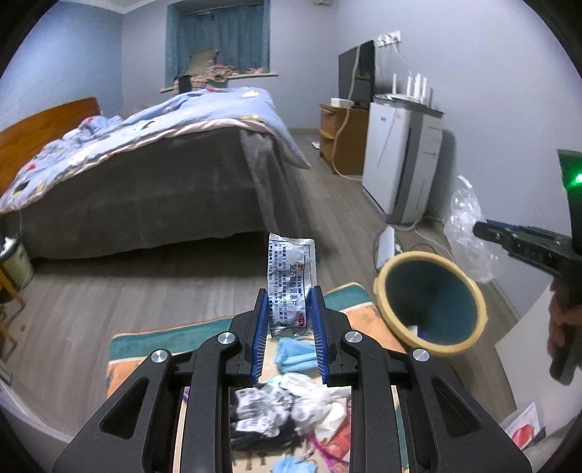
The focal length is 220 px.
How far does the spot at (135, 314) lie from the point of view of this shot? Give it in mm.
599 mm.
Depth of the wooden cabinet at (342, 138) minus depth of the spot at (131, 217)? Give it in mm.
728 mm.
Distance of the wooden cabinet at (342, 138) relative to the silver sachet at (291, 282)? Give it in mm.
1478 mm.
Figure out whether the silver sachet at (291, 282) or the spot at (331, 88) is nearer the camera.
The silver sachet at (291, 282).
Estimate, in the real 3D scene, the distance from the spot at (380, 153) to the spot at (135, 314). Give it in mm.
1255 mm.
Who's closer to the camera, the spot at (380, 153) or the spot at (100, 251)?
The spot at (100, 251).
